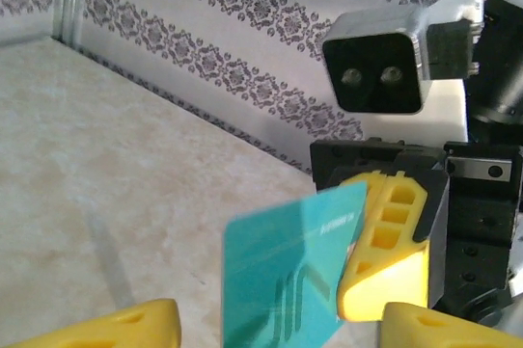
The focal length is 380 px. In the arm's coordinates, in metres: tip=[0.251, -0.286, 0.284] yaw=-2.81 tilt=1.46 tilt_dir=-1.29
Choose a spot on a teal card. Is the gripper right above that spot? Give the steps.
Teal card: pixel (285, 251)
Spot straight below the gripper: (270, 335)
Error right in the image: about -0.002 m
Error up in the image: about 0.016 m
Image right, in the arm's axes = (cos(yaw), sin(yaw)) = (cos(-2.81), sin(-2.81)) = (-0.946, -0.326)
Image up, in the arm's axes = (-sin(yaw), cos(yaw)) = (0.326, -0.946)
Move = error right * image right + error up * image up = -0.002 * (-0.946, -0.326) + 0.016 * (0.326, -0.946) = (0.007, -0.014) m
Target = tip + move = (0.251, -0.286) + (0.007, -0.014) = (0.258, -0.300) m
Length of the move = sqrt(0.007^2 + (-0.014)^2) = 0.016 m
Lined up (within 0.02 m)? 0.016 < 0.02, so yes
